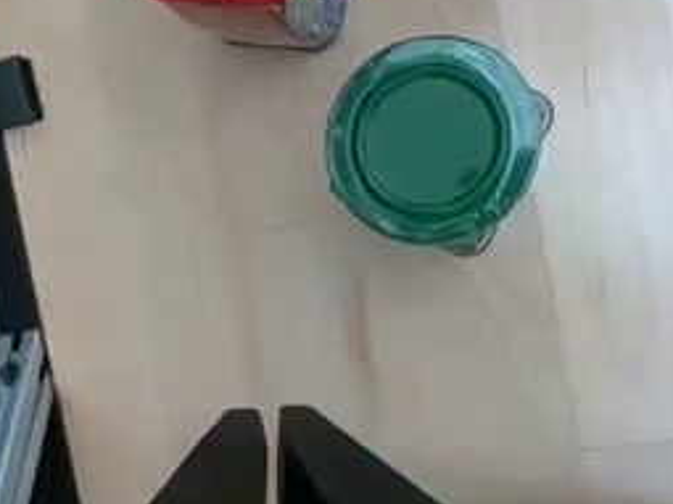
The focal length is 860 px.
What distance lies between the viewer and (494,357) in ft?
0.967

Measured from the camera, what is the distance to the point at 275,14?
23.4cm

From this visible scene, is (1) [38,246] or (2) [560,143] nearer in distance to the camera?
(2) [560,143]

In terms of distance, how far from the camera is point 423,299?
0.977ft

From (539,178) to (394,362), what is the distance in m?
0.077

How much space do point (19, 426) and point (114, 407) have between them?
0.037 meters

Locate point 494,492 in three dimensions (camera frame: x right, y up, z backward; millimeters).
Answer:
(52, -81, -297)

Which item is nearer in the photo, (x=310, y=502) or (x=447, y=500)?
(x=310, y=502)

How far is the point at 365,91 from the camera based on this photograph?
0.626 ft

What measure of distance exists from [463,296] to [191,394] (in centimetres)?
10.4

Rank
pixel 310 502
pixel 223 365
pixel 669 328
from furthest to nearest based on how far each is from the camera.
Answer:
pixel 223 365
pixel 669 328
pixel 310 502

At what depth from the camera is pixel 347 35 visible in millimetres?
298

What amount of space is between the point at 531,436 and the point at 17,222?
20.4cm

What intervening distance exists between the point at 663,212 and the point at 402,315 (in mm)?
86

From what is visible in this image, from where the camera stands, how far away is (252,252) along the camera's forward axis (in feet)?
1.007

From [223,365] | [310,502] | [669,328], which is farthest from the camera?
[223,365]

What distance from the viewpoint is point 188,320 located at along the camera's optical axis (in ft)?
1.024

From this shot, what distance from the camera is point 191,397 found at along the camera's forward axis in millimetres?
313

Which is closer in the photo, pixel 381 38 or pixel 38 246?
pixel 381 38

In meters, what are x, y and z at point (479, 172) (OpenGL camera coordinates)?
(0.029, 0.016, -0.187)

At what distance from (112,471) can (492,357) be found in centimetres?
14.8

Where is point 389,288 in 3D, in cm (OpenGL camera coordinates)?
(1.7, -1.3, -30.0)

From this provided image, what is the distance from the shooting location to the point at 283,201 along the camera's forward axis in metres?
0.304
